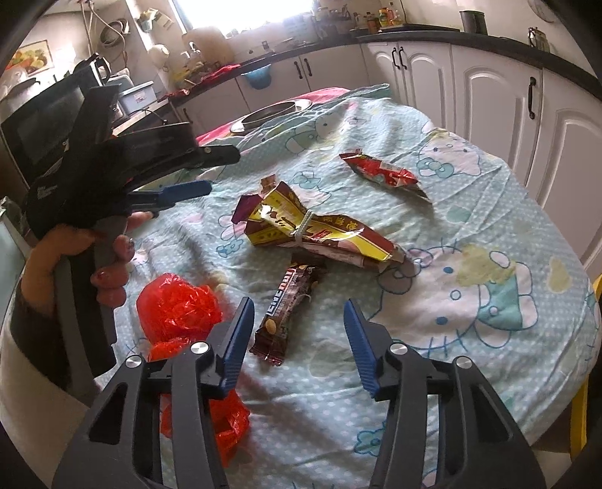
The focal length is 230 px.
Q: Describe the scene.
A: A table covered with a pale blue cartoon-print cloth holds several snack wrappers and a crumpled red plastic bag. A hand on the left holds a black gripper device, and another pair of gripper jaws reaches in from the bottom. Behind the table is a kitchen with white cabinets, a dark countertop and a bright window.
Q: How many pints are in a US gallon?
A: 8 pints
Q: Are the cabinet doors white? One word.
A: Yes
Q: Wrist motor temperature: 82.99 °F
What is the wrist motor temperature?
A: 82.99 °F
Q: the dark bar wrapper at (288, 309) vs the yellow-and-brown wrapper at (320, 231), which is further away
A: The yellow-and-brown wrapper is the more distant one.
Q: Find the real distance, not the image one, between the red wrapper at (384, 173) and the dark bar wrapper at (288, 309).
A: I get 15.5 centimeters.
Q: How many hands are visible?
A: One hand
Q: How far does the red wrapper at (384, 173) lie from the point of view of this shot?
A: It's about 20.5 centimeters away.
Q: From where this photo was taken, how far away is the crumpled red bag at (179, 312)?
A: It's about 13.0 centimeters away.
